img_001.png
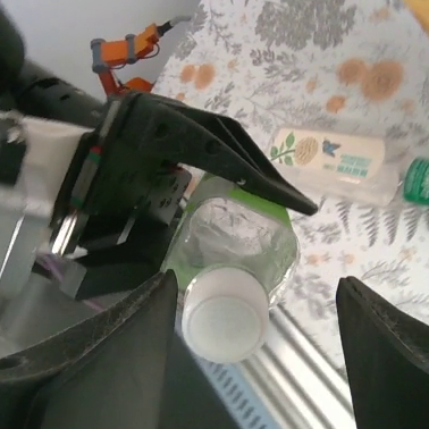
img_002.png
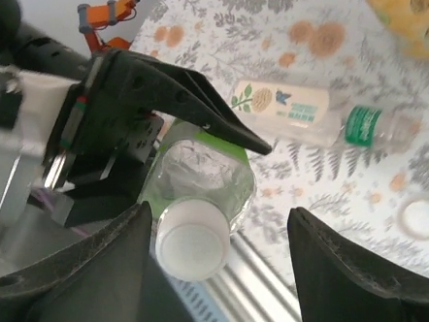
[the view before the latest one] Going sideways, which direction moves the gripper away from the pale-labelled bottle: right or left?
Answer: Left.
